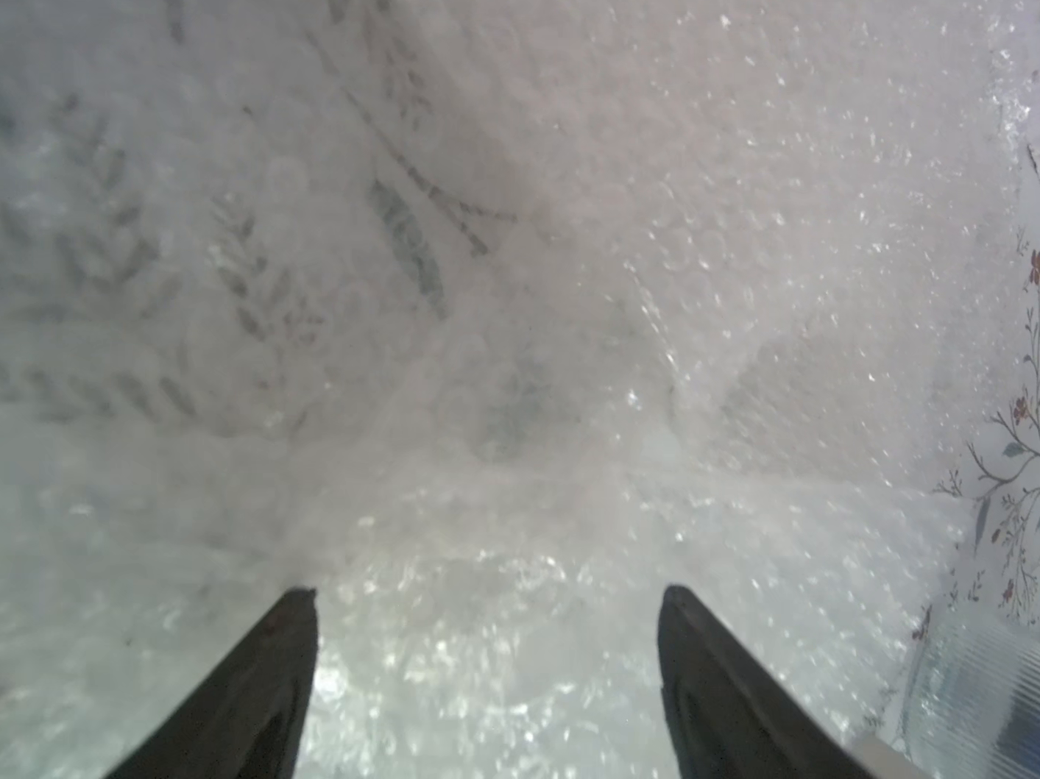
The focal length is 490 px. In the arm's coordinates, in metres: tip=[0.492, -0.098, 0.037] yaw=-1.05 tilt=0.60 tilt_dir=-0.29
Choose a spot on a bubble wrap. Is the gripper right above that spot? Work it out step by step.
Bubble wrap: pixel (517, 262)
Going straight down, the gripper lands at: (459, 555)
Error right in the picture: about 0.014 m
Error up in the picture: about 0.065 m
Picture right, in the arm's axes = (cos(yaw), sin(yaw)) = (cos(-1.05), sin(-1.05)) = (0.498, -0.867)
Picture up, in the arm's axes = (-sin(yaw), cos(yaw)) = (0.867, 0.498)
Move = error right * picture right + error up * picture up = 0.014 * (0.498, -0.867) + 0.065 * (0.867, 0.498) = (0.063, 0.020) m
Goal = tip + move = (0.492, -0.098) + (0.063, 0.020) = (0.555, -0.078) m
Distance to move = sqrt(0.063^2 + 0.020^2) = 0.066 m
Lined up (within 0.02 m)? 0.066 >= 0.02, so no
